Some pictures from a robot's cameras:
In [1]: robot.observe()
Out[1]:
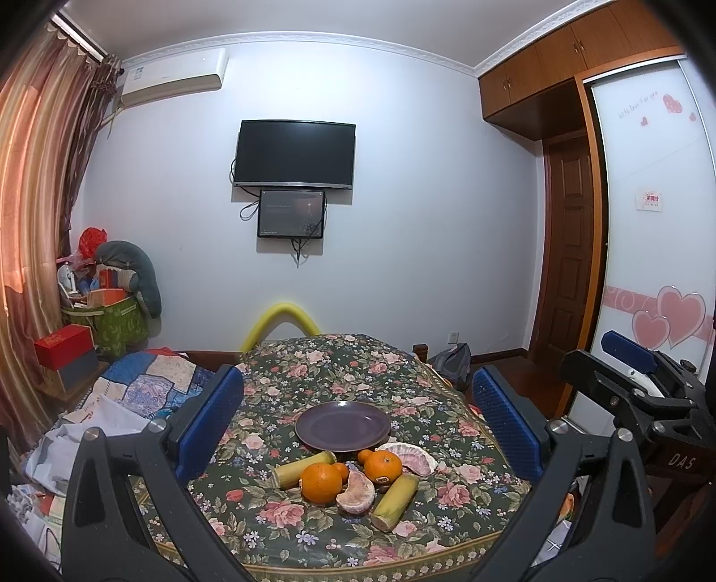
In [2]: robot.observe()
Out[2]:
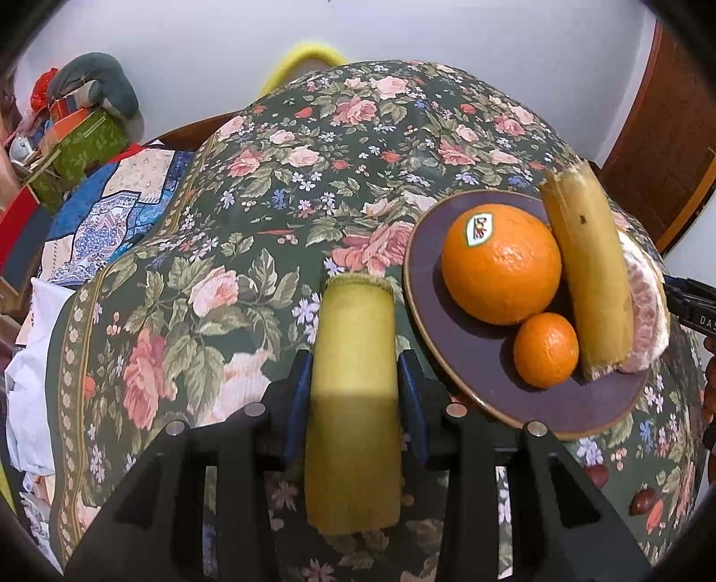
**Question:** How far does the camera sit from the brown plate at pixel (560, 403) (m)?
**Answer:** 0.10 m.

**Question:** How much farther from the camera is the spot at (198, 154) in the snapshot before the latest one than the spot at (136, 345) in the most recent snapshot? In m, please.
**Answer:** 1.28 m.

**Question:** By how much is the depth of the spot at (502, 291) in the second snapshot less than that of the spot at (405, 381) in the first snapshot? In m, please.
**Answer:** 0.67 m.

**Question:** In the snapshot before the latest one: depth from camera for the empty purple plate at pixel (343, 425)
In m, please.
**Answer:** 0.53 m.

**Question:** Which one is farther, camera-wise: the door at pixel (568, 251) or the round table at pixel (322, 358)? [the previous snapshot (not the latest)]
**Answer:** The door.

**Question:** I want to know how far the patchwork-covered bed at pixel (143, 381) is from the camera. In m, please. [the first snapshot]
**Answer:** 0.77 m.

